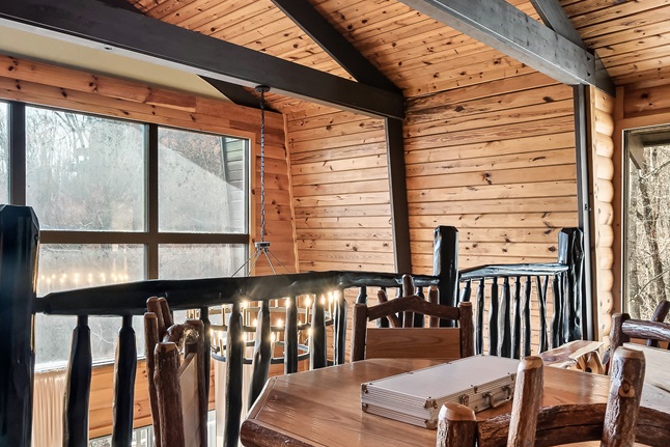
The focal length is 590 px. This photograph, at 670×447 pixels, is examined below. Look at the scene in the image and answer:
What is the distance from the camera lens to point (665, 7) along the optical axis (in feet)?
12.7

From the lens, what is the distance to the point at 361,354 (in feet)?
7.57

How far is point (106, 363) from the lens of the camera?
5333 millimetres

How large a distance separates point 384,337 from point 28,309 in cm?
127

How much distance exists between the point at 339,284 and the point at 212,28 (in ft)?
12.8

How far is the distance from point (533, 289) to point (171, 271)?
3495 millimetres

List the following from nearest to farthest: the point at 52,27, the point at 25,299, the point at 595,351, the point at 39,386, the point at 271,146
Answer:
the point at 25,299, the point at 595,351, the point at 52,27, the point at 39,386, the point at 271,146

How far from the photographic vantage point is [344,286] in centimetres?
265

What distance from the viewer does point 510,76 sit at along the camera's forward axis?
4.89 m

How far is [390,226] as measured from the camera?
5.98m

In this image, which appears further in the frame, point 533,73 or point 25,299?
point 533,73

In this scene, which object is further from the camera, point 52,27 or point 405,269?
point 405,269

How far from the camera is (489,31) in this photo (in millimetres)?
3538

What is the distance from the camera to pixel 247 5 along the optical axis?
17.2 feet

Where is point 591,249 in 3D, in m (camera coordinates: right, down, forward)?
(1.89, 0.21, 4.43)

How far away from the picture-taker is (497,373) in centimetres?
155

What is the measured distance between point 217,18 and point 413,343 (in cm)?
420

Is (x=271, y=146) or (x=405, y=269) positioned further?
(x=271, y=146)

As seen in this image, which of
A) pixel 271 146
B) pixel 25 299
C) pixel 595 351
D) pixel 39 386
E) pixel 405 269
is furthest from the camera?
pixel 271 146

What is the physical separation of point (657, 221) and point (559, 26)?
1.66 metres

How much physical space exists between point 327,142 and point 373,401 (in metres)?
5.13

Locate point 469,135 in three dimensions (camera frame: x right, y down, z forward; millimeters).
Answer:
(1142, -736, 5195)

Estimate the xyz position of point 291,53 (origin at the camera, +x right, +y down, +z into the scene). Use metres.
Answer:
(-0.41, -1.55, 5.64)
